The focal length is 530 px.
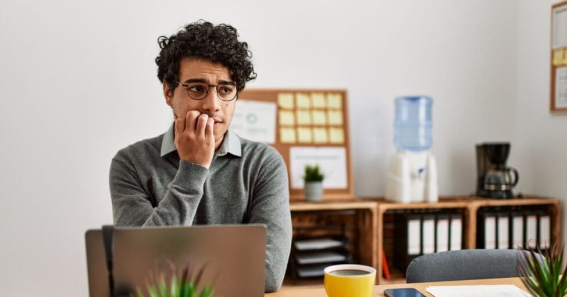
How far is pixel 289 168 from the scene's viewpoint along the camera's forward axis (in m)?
2.73

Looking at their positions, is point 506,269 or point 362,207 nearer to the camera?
point 506,269

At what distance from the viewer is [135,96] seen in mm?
2692

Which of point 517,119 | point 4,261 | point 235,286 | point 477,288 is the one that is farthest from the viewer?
point 517,119

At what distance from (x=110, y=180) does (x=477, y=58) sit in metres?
2.28

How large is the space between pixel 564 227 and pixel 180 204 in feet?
7.30

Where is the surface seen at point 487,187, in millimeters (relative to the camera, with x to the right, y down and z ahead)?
(1070, 203, 2783)

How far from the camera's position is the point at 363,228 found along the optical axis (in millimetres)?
2741

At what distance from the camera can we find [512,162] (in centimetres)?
307

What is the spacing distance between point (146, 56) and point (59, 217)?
35.6 inches

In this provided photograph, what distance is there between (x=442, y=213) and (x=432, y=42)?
0.96 metres

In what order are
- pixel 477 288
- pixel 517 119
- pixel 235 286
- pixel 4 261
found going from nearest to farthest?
pixel 235 286 → pixel 477 288 → pixel 4 261 → pixel 517 119

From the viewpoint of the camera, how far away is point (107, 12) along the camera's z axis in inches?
104

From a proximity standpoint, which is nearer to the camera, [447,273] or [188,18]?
[447,273]

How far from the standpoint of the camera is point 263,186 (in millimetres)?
1562

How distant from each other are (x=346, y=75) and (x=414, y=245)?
37.9 inches

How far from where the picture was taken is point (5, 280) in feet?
8.45

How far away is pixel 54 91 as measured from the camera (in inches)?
103

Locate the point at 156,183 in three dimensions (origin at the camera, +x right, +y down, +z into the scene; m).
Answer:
(-0.36, 0.10, 1.52)

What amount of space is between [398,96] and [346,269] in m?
2.05

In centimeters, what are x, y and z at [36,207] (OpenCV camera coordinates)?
(-120, 28, 260)

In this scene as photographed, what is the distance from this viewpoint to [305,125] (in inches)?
110

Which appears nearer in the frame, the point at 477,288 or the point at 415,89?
the point at 477,288
